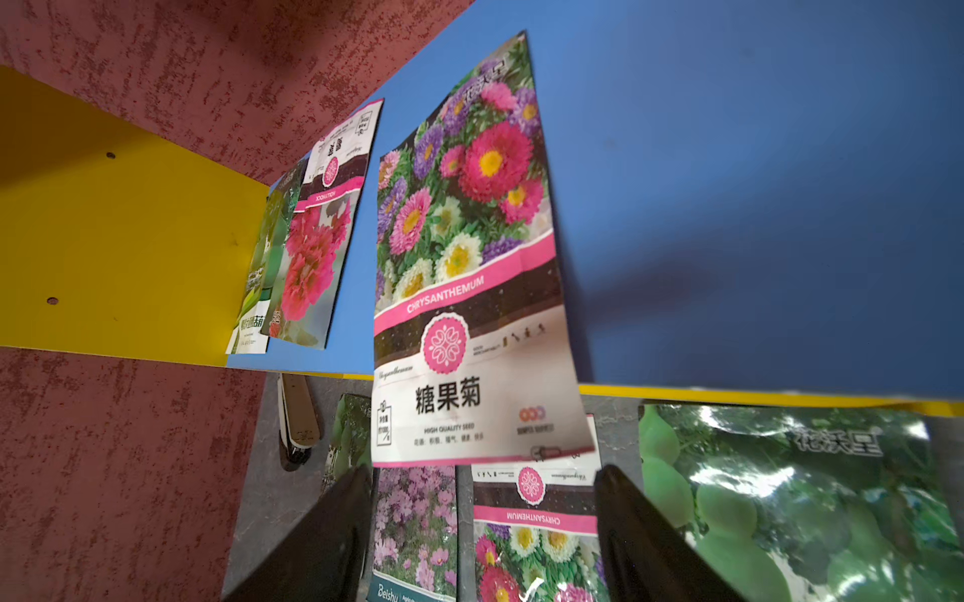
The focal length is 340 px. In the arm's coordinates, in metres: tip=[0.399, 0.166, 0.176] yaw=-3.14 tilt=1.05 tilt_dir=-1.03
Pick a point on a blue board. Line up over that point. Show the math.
Blue board: at (754, 130)
Where the gripper would land: (653, 463)
Gap right in the picture ≈ 0.080 m
Gap up in the picture ≈ 0.082 m
Picture right, in the arm's axes = (cos(yaw), sin(yaw)) = (cos(-3.14), sin(-3.14)) = (-1.000, -0.002)
Picture up, in the arm's axes = (-sin(yaw), cos(yaw)) = (0.002, -1.000)
Move = gap right · picture right + gap up · picture up = 0.080 · (-1.000, -0.002) + 0.082 · (0.002, -1.000) = (-0.080, -0.082) m
New position = tip + move = (0.399, 0.166) + (-0.080, -0.082) = (0.319, 0.084) m
Length of the move = √((-0.080)² + (-0.082)²) = 0.115 m
Lined up before the move (within 0.02 m)? 0.115 ≥ 0.02, so no
